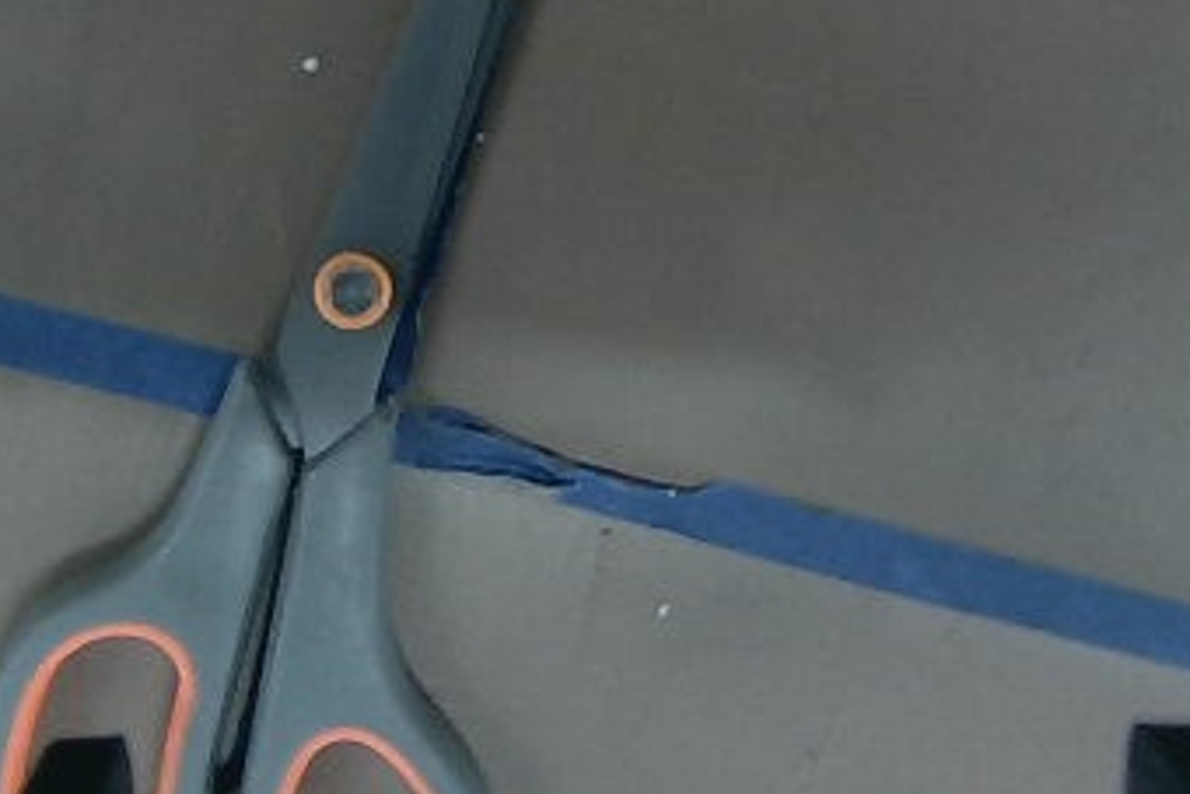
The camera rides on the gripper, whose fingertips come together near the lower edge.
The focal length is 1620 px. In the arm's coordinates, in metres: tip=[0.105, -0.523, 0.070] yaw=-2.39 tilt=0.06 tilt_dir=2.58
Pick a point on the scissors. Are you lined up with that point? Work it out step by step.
Scissors: pixel (253, 582)
Where the gripper would land: (569, 500)
Offset right in the image ≈ -0.046 m
Offset up in the image ≈ -0.010 m
Image right, in the arm's axes = (cos(yaw), sin(yaw)) = (cos(-2.39), sin(-2.39)) = (-0.731, -0.683)
Image up, in the arm's axes = (-sin(yaw), cos(yaw)) = (0.683, -0.731)
Move = offset right · image right + offset up · image up = -0.046 · (-0.731, -0.683) + (-0.010) · (0.683, -0.731) = (0.027, 0.039) m
Goal = tip + move = (0.105, -0.523) + (0.027, 0.039) = (0.132, -0.484) m
Length of the move = √(0.027² + 0.039²) = 0.047 m
Lined up (within 0.02 m)? 0.047 ≥ 0.02, so no
